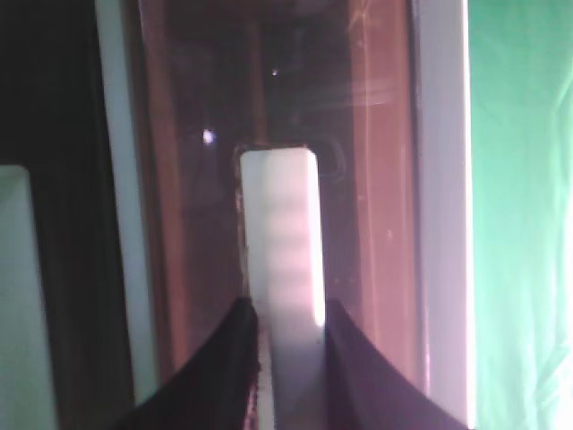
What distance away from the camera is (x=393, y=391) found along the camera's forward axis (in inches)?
2.94

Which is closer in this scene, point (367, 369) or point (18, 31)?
point (367, 369)

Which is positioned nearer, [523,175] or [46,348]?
[46,348]

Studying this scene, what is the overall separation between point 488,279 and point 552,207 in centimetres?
7.4

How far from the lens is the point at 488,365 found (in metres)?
0.368

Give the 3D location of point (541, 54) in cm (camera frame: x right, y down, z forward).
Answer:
(18.7, -10.7, 32.8)

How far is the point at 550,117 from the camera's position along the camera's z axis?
0.333 m

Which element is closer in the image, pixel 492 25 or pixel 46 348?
pixel 46 348

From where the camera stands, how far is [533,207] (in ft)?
1.126

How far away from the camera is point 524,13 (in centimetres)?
32.5

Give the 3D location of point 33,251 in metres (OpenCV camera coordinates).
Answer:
(-0.076, 0.015, 0.132)

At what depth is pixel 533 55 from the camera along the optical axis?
0.328 m

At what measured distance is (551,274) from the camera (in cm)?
35.0

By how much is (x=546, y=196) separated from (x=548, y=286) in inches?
2.84

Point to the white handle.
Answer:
[279, 233]

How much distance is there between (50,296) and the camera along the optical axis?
0.443 feet

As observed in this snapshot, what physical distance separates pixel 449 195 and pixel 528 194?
25.7 centimetres

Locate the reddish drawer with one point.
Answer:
(358, 179)

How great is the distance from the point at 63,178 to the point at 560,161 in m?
0.343
